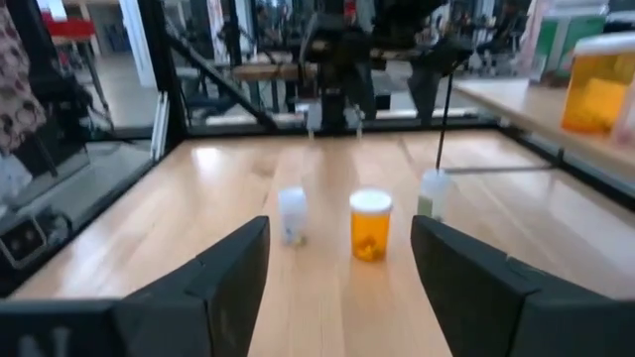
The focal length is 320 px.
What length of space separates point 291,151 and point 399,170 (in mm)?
223

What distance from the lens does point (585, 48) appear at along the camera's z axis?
23.5 centimetres

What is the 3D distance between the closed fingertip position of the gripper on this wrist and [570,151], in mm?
236

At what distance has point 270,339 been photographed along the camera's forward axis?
0.855 ft

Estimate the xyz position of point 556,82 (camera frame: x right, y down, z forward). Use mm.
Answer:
(314, -125, 412)

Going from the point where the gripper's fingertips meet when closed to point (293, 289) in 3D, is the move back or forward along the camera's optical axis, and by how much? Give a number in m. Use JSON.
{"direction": "forward", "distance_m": 0.202}

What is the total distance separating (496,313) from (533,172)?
22.23 inches

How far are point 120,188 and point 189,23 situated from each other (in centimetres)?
252.2

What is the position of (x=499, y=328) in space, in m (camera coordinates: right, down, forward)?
(0.038, 0.031, 0.065)

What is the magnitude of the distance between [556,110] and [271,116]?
55.2cm

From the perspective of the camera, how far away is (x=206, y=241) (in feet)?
1.272

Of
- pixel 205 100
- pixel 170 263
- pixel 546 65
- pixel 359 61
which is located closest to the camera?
pixel 359 61

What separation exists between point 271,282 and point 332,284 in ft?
0.202

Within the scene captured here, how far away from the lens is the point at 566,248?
0.350m

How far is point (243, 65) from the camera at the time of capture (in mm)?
2041

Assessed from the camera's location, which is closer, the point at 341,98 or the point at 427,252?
the point at 427,252

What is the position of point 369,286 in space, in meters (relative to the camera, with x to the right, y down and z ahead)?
(0.053, 0.105, 0.312)

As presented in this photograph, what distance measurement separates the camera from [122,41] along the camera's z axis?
13.848ft

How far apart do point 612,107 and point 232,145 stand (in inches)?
24.47

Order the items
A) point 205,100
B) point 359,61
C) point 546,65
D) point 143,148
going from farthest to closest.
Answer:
point 205,100 → point 143,148 → point 546,65 → point 359,61

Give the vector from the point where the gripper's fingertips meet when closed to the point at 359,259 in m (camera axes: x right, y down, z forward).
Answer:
(0.038, 0.069, 0.239)

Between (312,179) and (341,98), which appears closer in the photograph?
(312,179)

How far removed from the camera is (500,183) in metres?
0.495

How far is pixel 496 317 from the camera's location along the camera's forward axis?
0.066 meters

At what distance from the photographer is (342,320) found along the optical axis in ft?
0.903

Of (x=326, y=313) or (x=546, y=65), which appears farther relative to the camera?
(x=546, y=65)

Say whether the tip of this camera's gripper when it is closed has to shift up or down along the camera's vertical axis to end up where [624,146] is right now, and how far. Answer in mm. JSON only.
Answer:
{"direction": "up", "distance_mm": 41}
